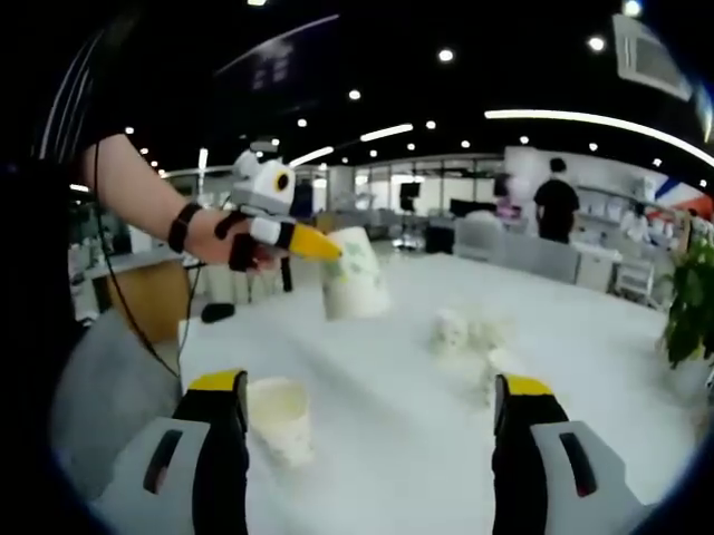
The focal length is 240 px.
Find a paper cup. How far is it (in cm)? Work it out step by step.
Location: (355, 292)
Edge pixels: (350, 229), (358, 316)
Span in pixels = sqrt((358 - 350)**2 + (316 - 229)**2) = 87 px
True span ~ 8.7 cm
Distance from the camera = focal length * true span / span in pixels = 240 * 8.7 / 87 = 24.0 cm
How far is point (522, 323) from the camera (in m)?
0.499
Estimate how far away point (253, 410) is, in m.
0.188
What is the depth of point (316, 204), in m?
6.089
